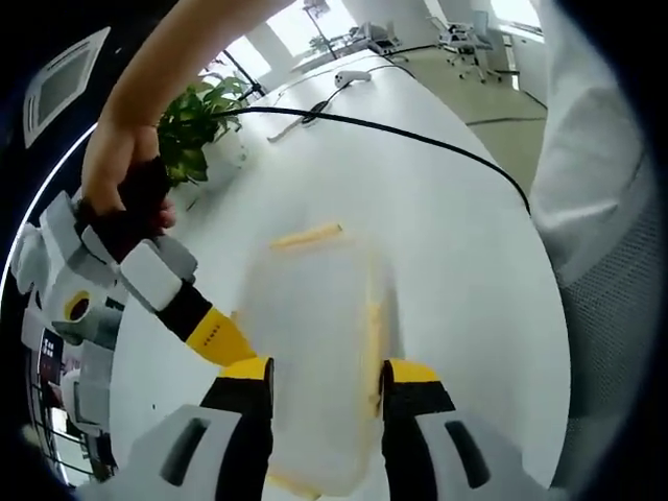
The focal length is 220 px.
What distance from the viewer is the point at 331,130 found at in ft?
1.337

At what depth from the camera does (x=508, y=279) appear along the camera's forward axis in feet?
0.463

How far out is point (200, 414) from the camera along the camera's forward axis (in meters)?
0.047

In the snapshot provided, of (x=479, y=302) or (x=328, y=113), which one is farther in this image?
(x=328, y=113)

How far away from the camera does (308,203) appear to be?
310 mm

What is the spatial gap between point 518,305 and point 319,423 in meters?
0.195

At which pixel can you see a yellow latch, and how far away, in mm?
(305,234), 278 mm

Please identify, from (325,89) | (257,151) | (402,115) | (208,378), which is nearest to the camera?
(208,378)

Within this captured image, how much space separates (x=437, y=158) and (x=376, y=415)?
290mm

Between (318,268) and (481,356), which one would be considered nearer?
(481,356)

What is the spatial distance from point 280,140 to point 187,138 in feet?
0.815

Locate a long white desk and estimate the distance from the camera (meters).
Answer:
(448, 240), 0.186 meters

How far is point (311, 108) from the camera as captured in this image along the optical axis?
0.568 m

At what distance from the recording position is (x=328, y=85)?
674 millimetres

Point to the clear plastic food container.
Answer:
[313, 355]

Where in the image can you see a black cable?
[416,137]

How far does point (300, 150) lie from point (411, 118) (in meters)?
0.233

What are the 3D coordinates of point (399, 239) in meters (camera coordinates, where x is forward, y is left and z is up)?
(0.212, -0.067, 0.018)

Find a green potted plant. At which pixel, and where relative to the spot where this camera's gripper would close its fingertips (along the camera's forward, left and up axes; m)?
(193,130), offset (0.256, 0.322, 0.348)

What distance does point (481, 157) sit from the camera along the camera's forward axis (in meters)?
0.208

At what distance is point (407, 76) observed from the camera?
0.432 metres

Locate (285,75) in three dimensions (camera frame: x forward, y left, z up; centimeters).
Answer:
(252.8, 72.4, 284.8)
